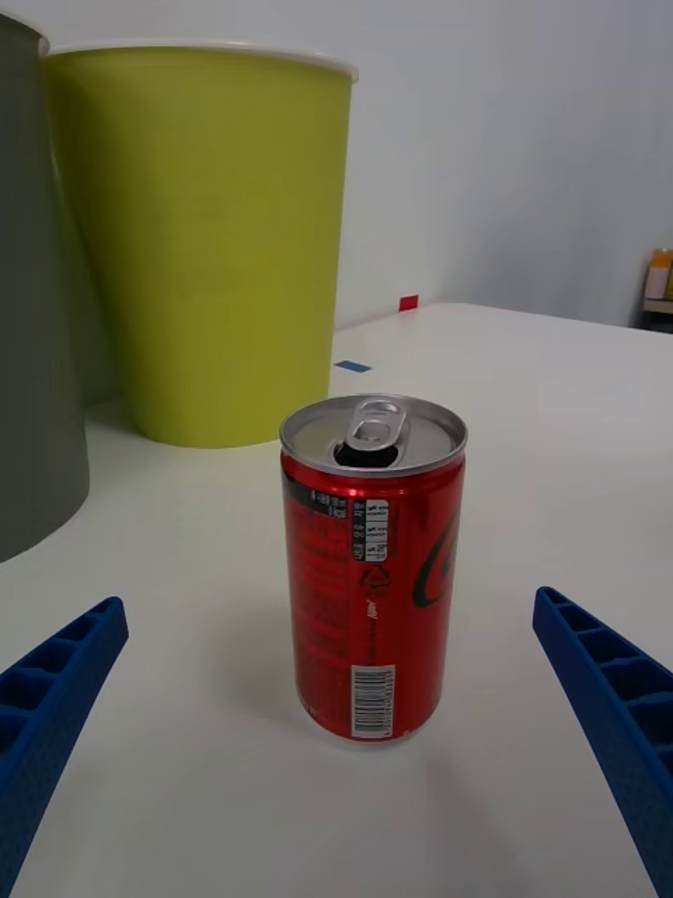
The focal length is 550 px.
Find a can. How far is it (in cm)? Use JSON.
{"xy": [372, 512], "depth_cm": 13.7}
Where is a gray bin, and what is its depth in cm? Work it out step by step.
Position in the image: (42, 451)
Opposite edges: (44, 98), (44, 536)
Span in pixels = 536 - 98 = 438 px
Actual span ≈ 21.3 cm
Depth = focal length · actual span / span in pixels = 550 · 21.3 / 438 = 26.7 cm
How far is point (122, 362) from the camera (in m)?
0.379
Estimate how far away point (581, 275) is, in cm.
113.0
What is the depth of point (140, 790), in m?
0.166
